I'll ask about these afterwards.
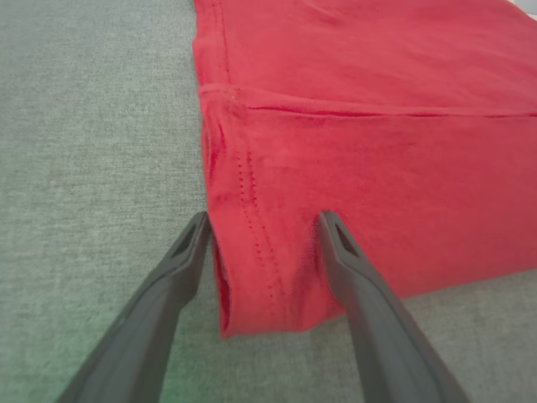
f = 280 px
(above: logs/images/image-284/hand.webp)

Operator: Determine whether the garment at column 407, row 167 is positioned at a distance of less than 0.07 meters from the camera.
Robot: No
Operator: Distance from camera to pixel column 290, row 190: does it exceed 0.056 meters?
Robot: Yes
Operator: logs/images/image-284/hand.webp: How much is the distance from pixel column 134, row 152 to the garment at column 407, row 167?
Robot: 0.119 meters
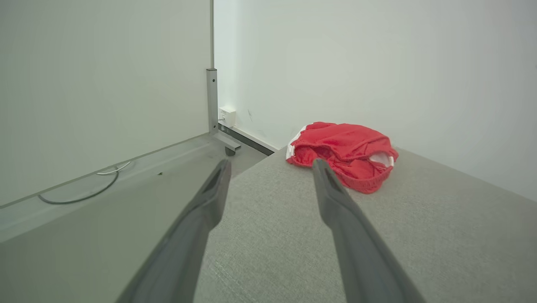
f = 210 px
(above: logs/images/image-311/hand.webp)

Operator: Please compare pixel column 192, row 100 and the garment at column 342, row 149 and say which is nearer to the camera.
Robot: The garment at column 342, row 149
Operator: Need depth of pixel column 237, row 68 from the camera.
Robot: 0.919 meters
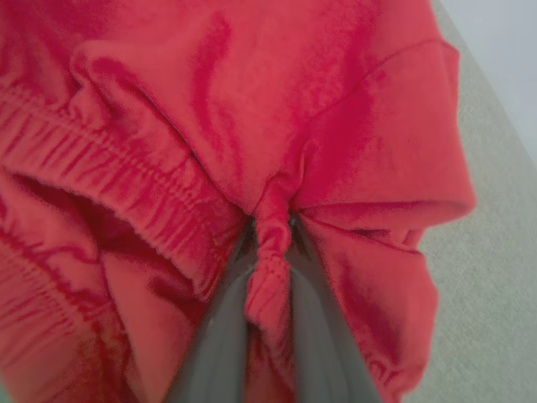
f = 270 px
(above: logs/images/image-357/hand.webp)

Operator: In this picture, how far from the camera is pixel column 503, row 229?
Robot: 0.174 meters
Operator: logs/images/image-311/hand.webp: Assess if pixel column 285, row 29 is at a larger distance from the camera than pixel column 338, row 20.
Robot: Yes
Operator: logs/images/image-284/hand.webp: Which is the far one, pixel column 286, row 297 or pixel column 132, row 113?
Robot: Pixel column 132, row 113
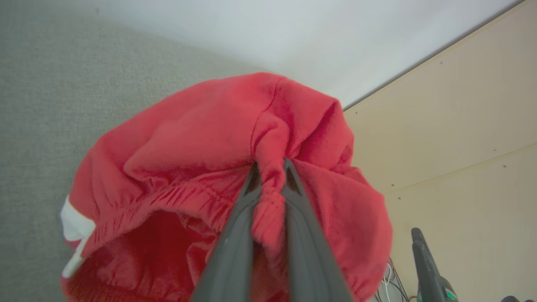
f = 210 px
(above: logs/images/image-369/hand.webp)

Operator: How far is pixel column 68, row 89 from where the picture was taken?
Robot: 0.180 meters
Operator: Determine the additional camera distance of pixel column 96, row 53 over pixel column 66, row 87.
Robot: 0.028 meters
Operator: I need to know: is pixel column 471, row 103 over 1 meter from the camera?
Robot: No
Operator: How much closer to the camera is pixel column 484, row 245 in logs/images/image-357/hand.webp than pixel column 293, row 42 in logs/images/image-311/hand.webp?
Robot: 0.569 meters
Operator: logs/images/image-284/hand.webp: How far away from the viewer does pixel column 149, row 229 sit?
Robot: 0.096 meters
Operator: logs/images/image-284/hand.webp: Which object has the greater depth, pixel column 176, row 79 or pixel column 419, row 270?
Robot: Pixel column 176, row 79
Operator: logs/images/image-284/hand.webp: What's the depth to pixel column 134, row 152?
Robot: 0.110 meters
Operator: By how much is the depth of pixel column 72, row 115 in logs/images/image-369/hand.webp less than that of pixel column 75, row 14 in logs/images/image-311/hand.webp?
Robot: 0.299 meters
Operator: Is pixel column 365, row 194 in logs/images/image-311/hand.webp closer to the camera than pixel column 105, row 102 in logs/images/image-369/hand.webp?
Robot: No
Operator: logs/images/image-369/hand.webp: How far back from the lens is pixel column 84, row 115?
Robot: 0.177 meters
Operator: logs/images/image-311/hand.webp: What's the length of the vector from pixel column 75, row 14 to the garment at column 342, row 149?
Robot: 0.721 meters
